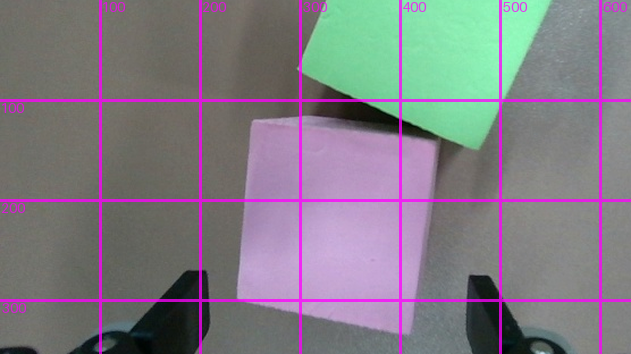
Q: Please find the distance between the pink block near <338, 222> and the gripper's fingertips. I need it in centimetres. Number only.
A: 3.9
